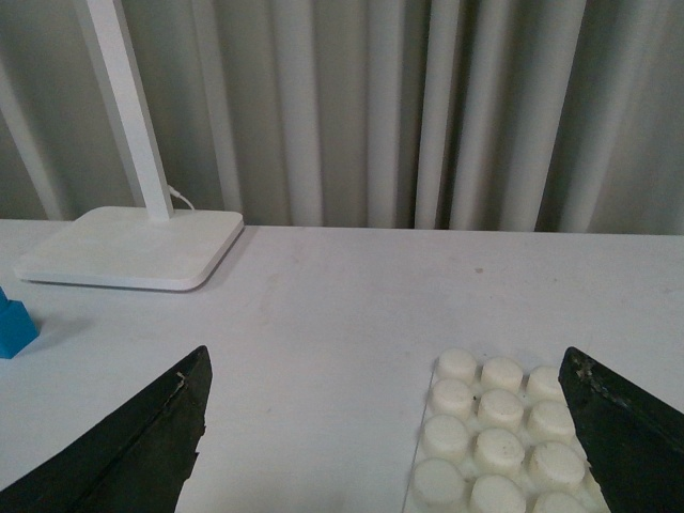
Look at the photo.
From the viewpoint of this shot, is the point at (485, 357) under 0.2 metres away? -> no
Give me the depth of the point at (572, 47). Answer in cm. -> 43.3
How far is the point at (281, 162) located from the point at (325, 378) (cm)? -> 33.5
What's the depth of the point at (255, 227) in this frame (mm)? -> 558
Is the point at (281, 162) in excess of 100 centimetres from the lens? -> no
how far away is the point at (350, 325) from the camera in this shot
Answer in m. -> 0.377
